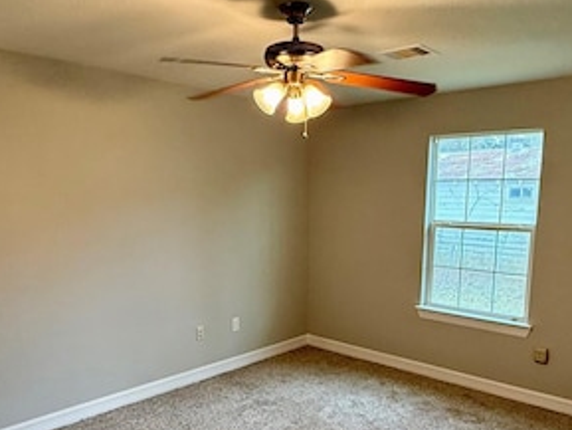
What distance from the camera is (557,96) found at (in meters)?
3.61

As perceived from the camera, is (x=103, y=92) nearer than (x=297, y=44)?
No

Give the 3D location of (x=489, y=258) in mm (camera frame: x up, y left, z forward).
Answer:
(-347, -1519, 3977)

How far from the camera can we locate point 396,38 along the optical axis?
281 cm

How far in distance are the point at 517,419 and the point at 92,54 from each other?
11.4ft

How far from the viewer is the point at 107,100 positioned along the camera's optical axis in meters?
3.48

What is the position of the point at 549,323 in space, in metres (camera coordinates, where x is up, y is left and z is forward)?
(-0.76, -1.80, 3.62)

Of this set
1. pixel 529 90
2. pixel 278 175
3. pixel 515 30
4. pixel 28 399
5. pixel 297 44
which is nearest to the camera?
pixel 297 44

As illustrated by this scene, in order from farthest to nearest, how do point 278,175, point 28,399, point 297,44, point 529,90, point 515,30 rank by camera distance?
point 278,175 → point 529,90 → point 28,399 → point 515,30 → point 297,44

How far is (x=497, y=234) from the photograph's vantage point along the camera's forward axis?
3.92 m

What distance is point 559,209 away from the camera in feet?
11.8

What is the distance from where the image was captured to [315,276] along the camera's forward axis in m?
4.95

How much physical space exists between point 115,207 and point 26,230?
598mm

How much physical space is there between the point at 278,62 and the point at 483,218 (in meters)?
2.41

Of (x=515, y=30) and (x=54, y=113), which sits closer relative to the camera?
(x=515, y=30)

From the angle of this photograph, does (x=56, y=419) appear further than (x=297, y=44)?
Yes

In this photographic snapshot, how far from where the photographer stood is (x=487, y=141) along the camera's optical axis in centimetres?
399

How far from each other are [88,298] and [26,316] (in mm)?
400

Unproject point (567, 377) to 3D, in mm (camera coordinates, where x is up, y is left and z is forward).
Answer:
(-1116, -1906, 3542)

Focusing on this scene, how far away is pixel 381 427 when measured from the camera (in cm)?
327

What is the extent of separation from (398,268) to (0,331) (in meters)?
2.95

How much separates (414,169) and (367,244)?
75 cm

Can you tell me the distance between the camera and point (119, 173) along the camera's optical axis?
3.55 meters
